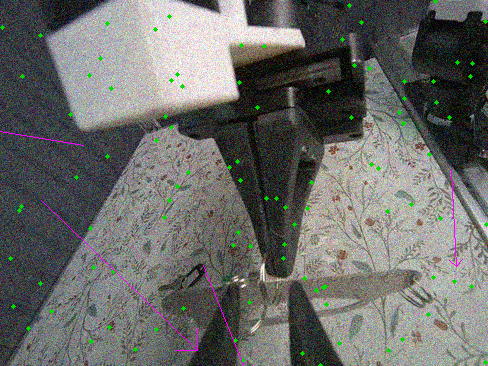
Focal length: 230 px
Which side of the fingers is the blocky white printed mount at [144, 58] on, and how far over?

Left by 2.1 cm.

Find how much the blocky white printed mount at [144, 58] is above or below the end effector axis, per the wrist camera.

Up by 8.4 cm.

